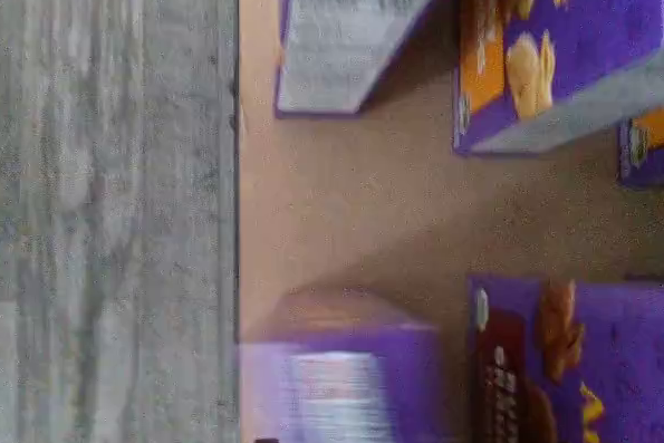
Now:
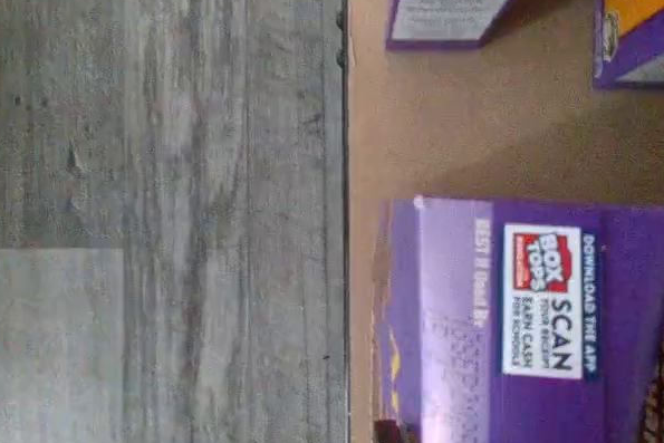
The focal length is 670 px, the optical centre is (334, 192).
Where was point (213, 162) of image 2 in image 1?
[110, 216]
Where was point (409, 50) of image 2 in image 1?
[293, 117]
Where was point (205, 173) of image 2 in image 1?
[102, 226]
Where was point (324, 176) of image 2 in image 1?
[219, 229]
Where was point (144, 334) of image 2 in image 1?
[37, 386]
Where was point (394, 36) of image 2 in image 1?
[279, 107]
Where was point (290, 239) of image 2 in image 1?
[186, 289]
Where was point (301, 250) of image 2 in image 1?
[196, 299]
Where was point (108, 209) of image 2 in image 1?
[2, 262]
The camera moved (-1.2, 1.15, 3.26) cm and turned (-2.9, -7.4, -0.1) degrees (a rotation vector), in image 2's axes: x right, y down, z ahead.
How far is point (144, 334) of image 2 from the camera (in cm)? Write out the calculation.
Match in image 1: (37, 386)
Lens distortion: small
Without the rotation = (37, 386) rotated by (2.9, 7.4, 0.1) degrees = (138, 341)
Disparity in y = 341 − 334 = 7 px, too small to triangulate
Estimated depth ≈ 40.9 cm
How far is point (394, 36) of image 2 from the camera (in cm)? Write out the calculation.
Match in image 1: (279, 107)
Lens distortion: small
Without the rotation = (279, 107) rotated by (2.9, 7.4, 0.1) degrees = (366, 72)
Disparity in y = 72 − 36 = 36 px
Pixels from centre = 72 − 192 = -120 px
Depth = (focal length × move down − pixels from centre × move ahead) / disparity = (670 × 1.15 − (-120) × 3.26) / 36 = (770.5 − (-391.2)) / 36 = 1161.7 / 36 = 32.3 cm
